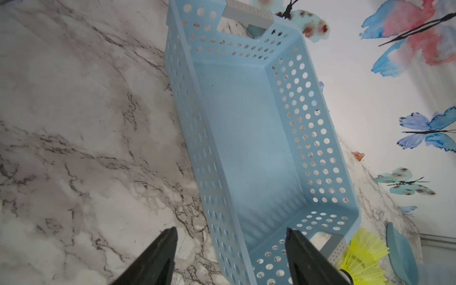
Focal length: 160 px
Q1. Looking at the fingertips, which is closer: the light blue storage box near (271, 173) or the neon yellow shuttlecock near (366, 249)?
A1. The light blue storage box

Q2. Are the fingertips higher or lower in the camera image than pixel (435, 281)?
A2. Higher

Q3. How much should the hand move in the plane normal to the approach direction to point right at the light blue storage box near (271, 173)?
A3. 69 mm to the right, 73 mm down

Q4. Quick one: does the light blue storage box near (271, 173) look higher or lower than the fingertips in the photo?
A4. Higher

